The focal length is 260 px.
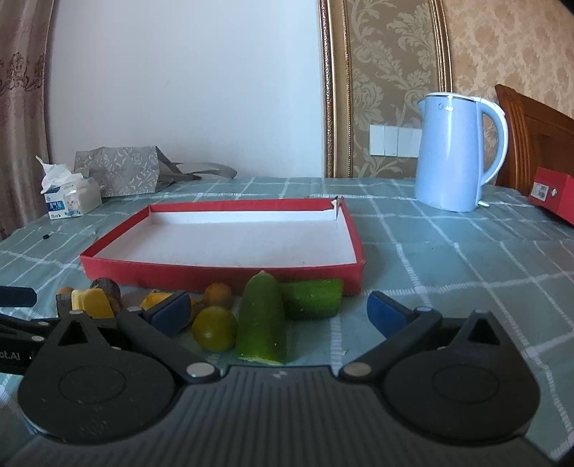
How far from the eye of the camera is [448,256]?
0.962 ft

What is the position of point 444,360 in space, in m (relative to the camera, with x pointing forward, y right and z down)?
(0.053, 0.043, 0.034)

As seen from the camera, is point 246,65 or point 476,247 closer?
point 476,247

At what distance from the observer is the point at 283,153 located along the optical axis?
33.41 inches

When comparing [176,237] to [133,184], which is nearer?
[176,237]

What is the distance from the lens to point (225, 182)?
2.221 feet

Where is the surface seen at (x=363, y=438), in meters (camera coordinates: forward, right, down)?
(0.035, 0.015, 0.038)

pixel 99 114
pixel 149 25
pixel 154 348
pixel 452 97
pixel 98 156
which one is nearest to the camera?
pixel 154 348

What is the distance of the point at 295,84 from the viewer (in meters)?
0.762

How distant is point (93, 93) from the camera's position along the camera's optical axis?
2.648 ft

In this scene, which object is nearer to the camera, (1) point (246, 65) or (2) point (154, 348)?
(2) point (154, 348)

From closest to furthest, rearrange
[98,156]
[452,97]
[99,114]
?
1. [452,97]
2. [98,156]
3. [99,114]

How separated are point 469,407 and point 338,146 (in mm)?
755

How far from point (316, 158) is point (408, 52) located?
1.526 ft

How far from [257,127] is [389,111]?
1.366 ft

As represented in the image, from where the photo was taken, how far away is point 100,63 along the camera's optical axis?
2.485 ft

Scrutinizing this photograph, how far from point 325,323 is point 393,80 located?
0.729 meters

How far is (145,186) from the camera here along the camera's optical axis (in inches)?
23.49

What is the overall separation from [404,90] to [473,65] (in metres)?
0.347

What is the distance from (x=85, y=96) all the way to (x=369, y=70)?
1102 mm

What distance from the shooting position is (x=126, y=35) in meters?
0.713

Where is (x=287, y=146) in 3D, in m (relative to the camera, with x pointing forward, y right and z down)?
(0.839, 0.028, -0.262)

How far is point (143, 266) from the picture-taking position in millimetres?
242
